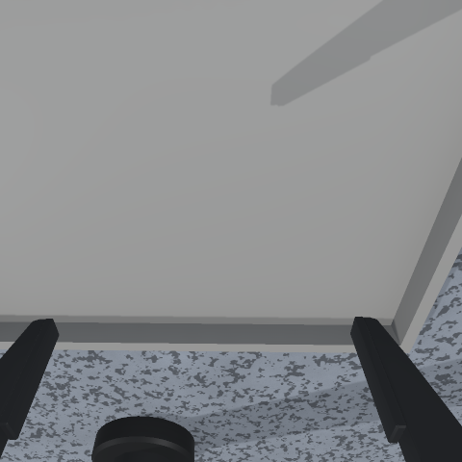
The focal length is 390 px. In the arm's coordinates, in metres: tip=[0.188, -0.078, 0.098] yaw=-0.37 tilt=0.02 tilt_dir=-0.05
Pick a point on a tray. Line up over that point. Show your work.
Tray: at (178, 157)
Spot straight below the gripper: (203, 186)
Error right in the image ≈ -0.012 m
Error up in the image ≈ 0.016 m
Image right, in the arm's axes = (cos(yaw), sin(yaw)) = (cos(-0.37), sin(-0.37)) = (0.932, -0.362)
Image up, in the arm's axes = (-sin(yaw), cos(yaw)) = (0.362, 0.932)
Move = error right * image right + error up * image up = -0.012 * (0.932, -0.362) + 0.016 * (0.362, 0.932) = (-0.005, 0.019) m
Goal = tip + move = (0.188, -0.078) + (-0.005, 0.019) = (0.183, -0.059) m
Distance to move = sqrt((-0.005)^2 + 0.019^2) = 0.01965 m
Already lined up (within 0.02 m)? 0.01965 < 0.02, so yes
